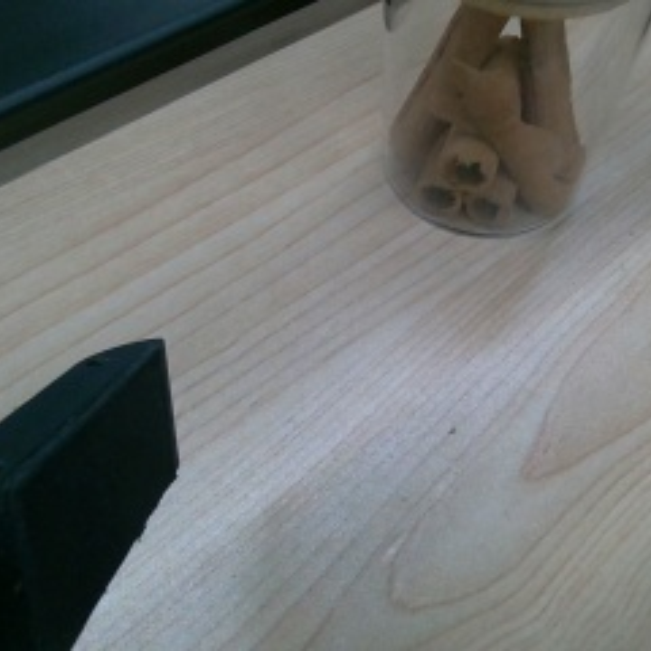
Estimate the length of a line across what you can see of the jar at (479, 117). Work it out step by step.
Physical size ~ 5.4 cm
Opposite edges: (386, 117), (606, 117)
Apparent size = 606 - 386 = 220 px
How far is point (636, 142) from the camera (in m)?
0.183
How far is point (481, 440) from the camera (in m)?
0.136
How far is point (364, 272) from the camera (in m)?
0.158
